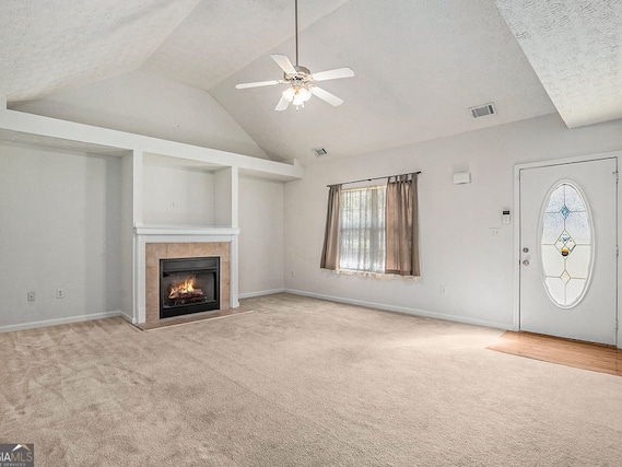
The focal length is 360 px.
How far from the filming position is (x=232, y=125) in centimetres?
673

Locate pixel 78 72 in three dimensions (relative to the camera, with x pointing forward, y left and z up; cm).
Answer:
(419, 272, 188)

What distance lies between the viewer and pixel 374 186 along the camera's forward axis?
6093 millimetres

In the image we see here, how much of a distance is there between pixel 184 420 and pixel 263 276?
16.6 ft

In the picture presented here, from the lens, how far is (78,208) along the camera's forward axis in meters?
5.17

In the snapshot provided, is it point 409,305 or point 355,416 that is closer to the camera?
point 355,416

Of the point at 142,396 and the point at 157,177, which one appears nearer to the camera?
the point at 142,396

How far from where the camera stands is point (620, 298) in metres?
3.89

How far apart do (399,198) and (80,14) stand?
4494 mm

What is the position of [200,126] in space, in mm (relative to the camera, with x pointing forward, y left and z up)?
(6293, 1942, 1885)

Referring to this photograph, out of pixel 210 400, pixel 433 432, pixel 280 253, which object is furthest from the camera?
pixel 280 253

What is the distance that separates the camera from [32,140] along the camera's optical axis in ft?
15.0

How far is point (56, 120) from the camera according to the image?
448 centimetres

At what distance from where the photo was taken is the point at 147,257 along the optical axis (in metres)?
5.12

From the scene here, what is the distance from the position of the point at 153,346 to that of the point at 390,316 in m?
3.31

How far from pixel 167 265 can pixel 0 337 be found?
2055mm

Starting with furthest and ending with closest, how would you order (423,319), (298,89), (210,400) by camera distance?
(423,319)
(298,89)
(210,400)

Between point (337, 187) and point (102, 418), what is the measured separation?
507 cm

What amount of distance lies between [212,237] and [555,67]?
4.86 metres

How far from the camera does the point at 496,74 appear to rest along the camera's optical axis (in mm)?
4070

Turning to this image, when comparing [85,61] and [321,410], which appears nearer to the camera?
[321,410]

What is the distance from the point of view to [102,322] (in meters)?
5.09

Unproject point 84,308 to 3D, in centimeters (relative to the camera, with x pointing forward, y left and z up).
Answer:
(521, 329, -110)
